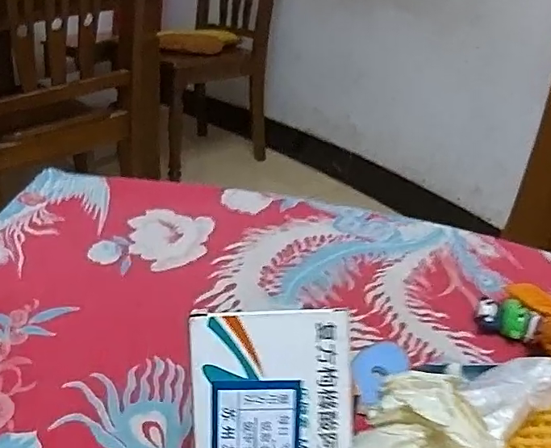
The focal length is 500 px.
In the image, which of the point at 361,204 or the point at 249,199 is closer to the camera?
the point at 249,199

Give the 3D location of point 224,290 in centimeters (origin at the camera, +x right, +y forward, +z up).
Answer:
(-2.9, 28.4, -3.8)

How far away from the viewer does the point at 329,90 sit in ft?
5.652

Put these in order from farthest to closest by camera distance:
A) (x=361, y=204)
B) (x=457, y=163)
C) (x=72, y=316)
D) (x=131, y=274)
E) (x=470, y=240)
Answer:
(x=361, y=204)
(x=457, y=163)
(x=470, y=240)
(x=131, y=274)
(x=72, y=316)

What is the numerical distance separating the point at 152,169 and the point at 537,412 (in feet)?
4.249

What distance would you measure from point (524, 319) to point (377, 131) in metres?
1.433

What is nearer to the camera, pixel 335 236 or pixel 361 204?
pixel 335 236

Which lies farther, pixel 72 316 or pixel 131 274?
pixel 131 274

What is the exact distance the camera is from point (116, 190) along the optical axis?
38.1 centimetres

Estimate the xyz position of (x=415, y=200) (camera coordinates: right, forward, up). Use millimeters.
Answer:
(457, 1601, 91)

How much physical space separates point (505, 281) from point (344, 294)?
0.444ft

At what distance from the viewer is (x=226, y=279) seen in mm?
294

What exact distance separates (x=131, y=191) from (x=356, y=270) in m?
0.184

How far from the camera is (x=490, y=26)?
124.8 cm

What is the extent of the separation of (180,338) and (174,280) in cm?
4.9

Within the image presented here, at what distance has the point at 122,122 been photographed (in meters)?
1.048

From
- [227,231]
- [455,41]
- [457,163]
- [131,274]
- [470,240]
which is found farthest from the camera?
[457,163]

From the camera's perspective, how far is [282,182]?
1.752 metres

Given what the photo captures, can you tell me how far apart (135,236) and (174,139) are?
1.328 m

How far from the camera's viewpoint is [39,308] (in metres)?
0.253

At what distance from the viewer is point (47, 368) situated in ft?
0.707

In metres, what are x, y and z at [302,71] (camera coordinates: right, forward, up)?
(0.104, 1.777, 0.565)

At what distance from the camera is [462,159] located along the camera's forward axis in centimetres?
144.7
